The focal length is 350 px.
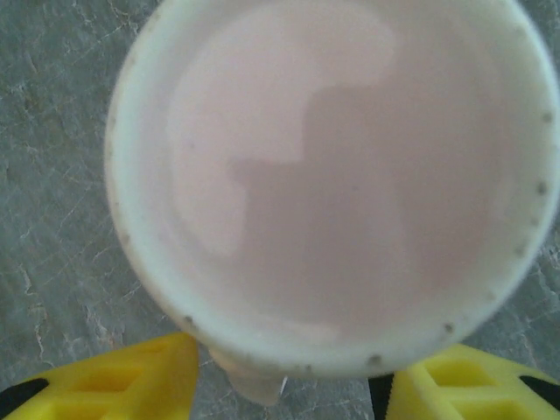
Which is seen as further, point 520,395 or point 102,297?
point 102,297

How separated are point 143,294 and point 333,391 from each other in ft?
0.31

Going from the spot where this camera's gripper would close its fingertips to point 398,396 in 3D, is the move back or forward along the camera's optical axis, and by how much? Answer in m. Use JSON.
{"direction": "back", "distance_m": 0.026}

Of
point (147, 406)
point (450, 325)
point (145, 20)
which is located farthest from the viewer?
point (145, 20)

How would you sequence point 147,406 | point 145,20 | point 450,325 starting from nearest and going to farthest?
point 450,325, point 147,406, point 145,20

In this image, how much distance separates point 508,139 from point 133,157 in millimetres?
43

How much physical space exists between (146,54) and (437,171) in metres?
0.04

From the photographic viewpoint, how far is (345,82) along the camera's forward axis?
39mm

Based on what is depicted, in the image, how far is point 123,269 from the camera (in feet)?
0.53

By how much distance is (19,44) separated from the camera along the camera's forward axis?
168mm

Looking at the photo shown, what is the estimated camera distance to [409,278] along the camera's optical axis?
3.7cm

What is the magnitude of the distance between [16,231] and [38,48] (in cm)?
9.1

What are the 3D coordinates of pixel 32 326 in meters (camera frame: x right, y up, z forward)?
(-0.124, -0.059, 0.173)

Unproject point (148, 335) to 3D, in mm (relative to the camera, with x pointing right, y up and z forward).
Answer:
(-59, -58, 160)

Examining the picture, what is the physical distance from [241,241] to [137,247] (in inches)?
0.50

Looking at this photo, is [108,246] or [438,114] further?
[108,246]

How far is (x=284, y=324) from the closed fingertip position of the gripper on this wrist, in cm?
5.8

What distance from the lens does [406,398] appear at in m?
0.06

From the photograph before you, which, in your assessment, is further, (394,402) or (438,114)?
(394,402)

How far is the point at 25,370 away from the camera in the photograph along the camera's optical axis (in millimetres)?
175

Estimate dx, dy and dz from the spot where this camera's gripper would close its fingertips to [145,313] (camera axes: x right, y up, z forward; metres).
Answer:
(-0.062, -0.013, 0.066)

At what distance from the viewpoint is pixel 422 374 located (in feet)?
0.20

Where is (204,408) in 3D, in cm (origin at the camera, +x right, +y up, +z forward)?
(-3.2, -9.0, 15.5)

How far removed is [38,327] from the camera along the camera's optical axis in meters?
0.17

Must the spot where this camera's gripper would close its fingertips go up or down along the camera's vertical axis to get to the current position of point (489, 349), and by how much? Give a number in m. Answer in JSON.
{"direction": "down", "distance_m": 0.018}

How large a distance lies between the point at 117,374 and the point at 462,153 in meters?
0.07

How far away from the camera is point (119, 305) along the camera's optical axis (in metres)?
0.16
